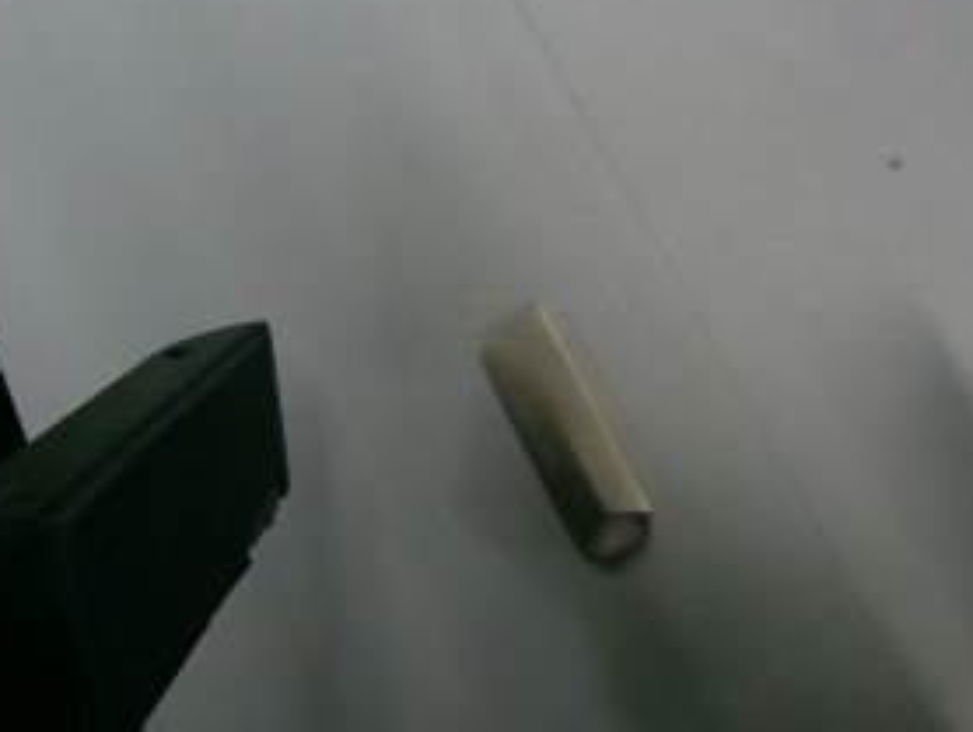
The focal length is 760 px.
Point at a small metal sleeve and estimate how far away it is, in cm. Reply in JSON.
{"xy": [568, 425], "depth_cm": 11.4}
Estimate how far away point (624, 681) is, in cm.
11.1
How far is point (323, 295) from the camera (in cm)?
12.5
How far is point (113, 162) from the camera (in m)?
0.13
